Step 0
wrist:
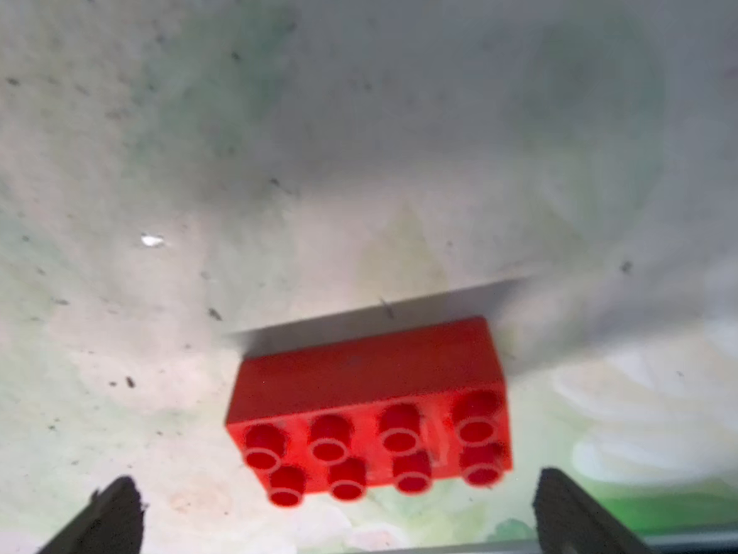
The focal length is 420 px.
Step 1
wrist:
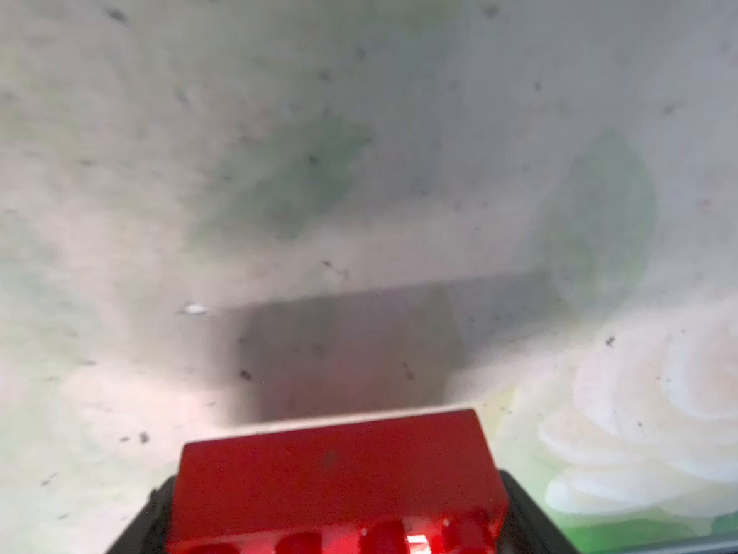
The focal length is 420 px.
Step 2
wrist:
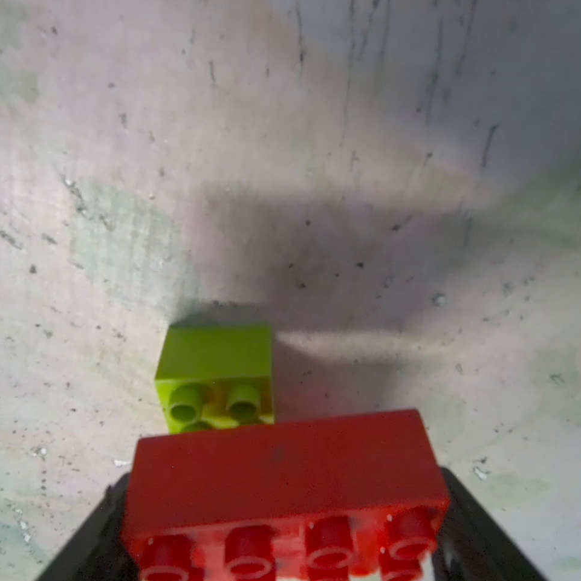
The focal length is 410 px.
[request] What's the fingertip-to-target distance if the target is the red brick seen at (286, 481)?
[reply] 20 millimetres
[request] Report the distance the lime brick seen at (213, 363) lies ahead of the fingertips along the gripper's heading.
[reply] 26 millimetres
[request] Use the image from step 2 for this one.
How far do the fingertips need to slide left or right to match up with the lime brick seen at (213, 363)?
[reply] left by 18 millimetres
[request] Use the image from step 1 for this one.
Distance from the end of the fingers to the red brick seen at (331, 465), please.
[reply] 19 millimetres
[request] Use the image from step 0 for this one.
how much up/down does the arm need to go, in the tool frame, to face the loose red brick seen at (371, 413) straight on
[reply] up by 16 millimetres
